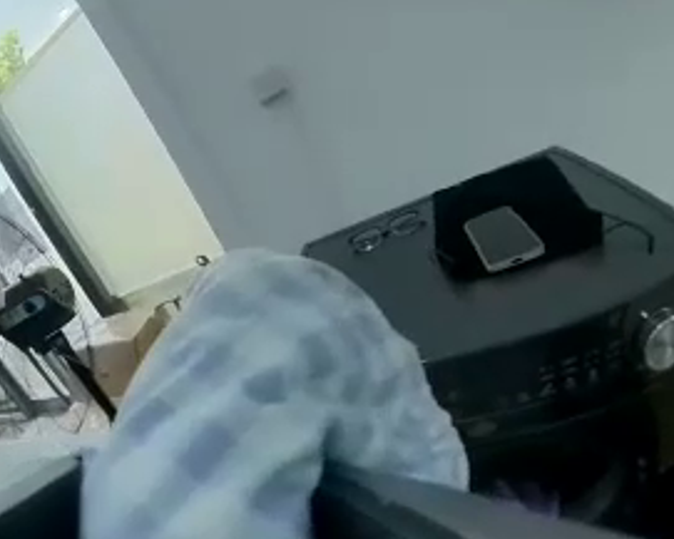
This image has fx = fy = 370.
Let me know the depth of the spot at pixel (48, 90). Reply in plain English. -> The distance from the camera to the spot at pixel (48, 90) comes out to 122 cm.
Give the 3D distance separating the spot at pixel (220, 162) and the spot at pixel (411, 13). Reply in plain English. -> In the real scene, the spot at pixel (220, 162) and the spot at pixel (411, 13) are separated by 66 cm, point to point.
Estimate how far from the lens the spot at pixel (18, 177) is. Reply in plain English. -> The range from the camera to the spot at pixel (18, 177) is 135 cm.
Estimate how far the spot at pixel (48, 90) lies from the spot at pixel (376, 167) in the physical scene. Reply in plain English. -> Measured in 3D, the distance from the spot at pixel (376, 167) to the spot at pixel (48, 90) is 143 cm.
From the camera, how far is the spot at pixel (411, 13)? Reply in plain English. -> The distance between the lens and the spot at pixel (411, 13) is 89 cm.
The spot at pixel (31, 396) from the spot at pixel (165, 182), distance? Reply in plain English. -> The spot at pixel (165, 182) lies at a distance from the spot at pixel (31, 396) of about 235 cm.
